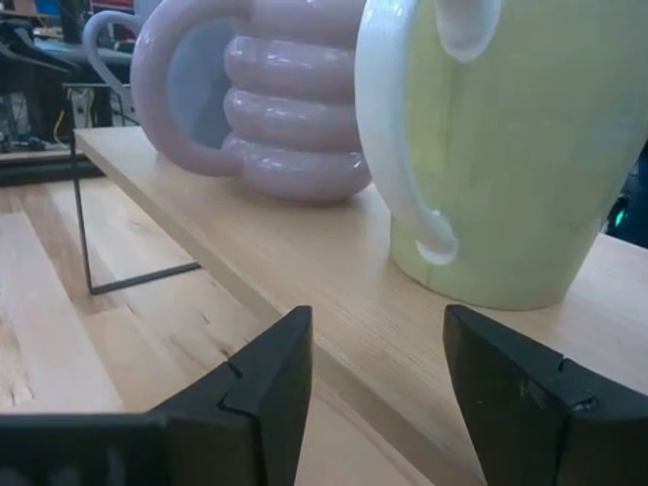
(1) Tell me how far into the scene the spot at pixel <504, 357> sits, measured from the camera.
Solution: 7.4 cm.
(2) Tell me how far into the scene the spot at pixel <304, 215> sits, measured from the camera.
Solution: 22.8 cm.
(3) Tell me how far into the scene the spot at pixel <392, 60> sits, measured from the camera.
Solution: 10.6 cm.
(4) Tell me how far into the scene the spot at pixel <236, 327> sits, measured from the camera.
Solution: 37.9 cm.
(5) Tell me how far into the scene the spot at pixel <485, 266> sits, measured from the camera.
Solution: 15.3 cm.
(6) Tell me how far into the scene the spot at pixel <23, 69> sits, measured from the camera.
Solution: 48.5 cm.
